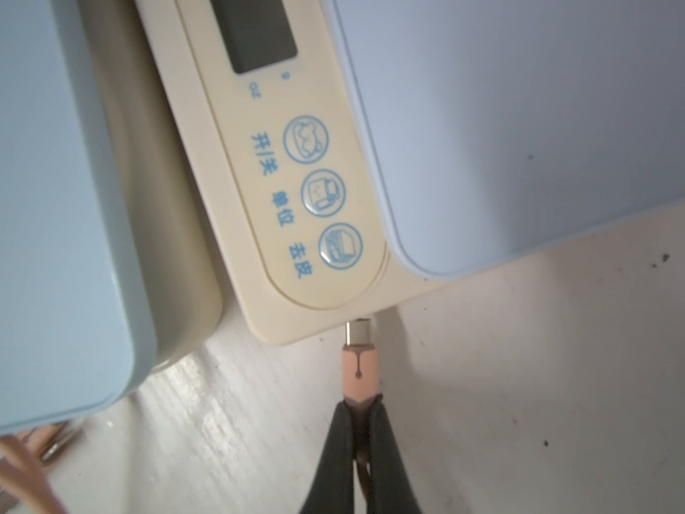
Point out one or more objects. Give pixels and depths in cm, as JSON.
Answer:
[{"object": "USB-C plug", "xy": [359, 369], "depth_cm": 8.5}]

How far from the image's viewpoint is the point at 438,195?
6.9 cm

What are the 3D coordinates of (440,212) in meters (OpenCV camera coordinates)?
(0.024, -0.010, 0.070)

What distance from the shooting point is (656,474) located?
0.110 m

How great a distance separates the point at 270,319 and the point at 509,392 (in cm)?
9.3

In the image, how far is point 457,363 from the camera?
0.106 m

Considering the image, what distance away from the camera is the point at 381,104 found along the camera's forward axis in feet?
0.221

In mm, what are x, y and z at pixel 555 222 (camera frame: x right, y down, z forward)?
(54, -8, 70)

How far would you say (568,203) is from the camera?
7.0 centimetres

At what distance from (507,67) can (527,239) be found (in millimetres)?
40

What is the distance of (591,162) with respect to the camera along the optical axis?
7.0 centimetres

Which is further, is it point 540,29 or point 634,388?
point 634,388

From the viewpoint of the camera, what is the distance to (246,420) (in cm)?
10.6

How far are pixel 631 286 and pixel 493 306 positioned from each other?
0.183 feet

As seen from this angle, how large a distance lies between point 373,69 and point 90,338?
8.7cm

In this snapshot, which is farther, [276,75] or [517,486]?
[517,486]

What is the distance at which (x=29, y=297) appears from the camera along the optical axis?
0.071m
